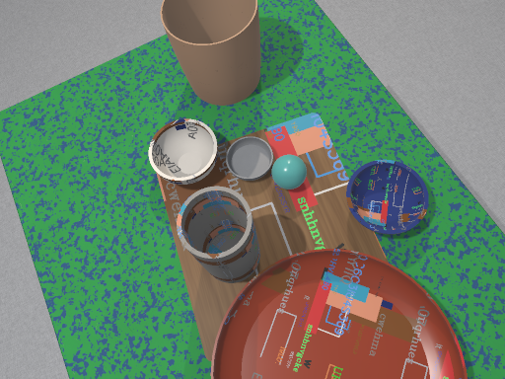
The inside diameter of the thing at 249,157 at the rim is 5.7 cm.
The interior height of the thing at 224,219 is 12.2 cm.
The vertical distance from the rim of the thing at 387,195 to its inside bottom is 2.6 cm.
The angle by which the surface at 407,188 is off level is 48°.
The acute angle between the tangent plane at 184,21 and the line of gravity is 3°.
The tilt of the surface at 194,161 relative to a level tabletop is 0°.
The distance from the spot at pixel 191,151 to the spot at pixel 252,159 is 8.2 cm.
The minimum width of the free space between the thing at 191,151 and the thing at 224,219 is 6.0 cm.
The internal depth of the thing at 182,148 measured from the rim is 3.9 cm.
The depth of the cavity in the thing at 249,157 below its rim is 1.2 cm.
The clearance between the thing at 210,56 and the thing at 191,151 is 4.8 cm.
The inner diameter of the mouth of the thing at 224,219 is 6.3 cm.
